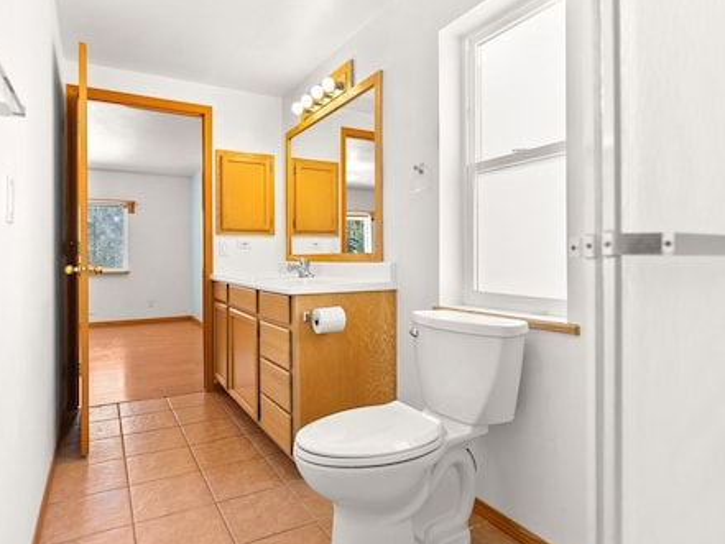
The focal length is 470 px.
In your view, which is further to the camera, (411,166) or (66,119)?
(66,119)

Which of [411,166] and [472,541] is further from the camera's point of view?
[411,166]

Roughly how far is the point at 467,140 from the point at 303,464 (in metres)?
1.44

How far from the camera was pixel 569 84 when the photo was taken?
1488 millimetres

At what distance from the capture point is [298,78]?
10.7 feet

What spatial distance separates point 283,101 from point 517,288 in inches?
101

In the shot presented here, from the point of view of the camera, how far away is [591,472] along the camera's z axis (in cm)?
59

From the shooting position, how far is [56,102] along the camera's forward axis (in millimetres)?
2438

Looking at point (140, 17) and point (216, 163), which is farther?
point (216, 163)

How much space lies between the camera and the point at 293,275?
3.36 metres

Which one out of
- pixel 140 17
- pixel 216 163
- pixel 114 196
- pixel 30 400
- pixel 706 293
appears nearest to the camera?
pixel 706 293

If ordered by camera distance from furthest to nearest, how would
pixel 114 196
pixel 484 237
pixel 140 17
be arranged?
pixel 114 196
pixel 140 17
pixel 484 237

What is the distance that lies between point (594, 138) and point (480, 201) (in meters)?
1.45

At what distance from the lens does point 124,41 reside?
2.64 m

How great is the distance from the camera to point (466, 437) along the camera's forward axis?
1574 mm

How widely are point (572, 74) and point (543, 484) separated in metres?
1.32

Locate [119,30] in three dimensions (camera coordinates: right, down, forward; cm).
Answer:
(-137, -135, 251)

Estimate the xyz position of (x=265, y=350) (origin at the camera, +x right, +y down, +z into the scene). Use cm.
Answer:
(-49, 39, 233)

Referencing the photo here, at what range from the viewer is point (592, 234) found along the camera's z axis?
579mm

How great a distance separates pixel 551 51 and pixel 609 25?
51.1 inches

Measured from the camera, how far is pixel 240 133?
349cm

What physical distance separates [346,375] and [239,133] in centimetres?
218

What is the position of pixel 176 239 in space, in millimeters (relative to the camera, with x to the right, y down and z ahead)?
(-2850, -502, 6979)
